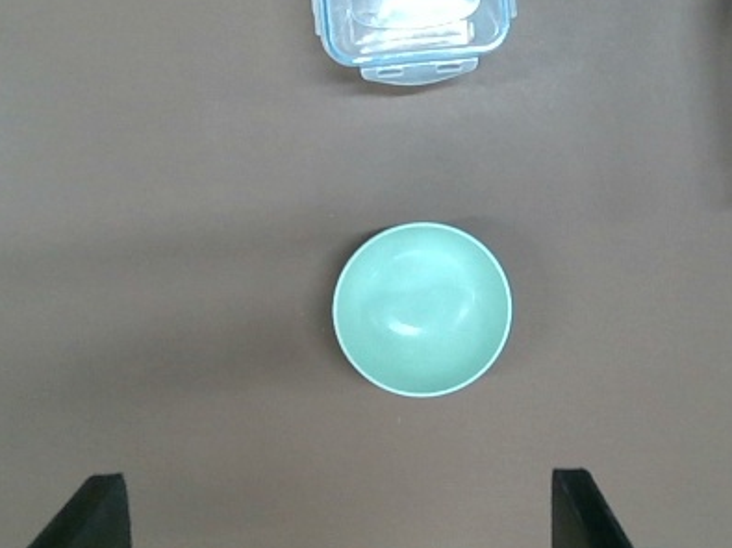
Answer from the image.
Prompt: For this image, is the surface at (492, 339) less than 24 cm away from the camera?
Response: Nope

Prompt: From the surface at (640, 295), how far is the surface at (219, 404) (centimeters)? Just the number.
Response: 35.7

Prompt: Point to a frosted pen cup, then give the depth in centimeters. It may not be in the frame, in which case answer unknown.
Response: unknown

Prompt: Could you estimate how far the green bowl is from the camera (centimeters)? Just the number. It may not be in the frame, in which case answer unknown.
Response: 58.3

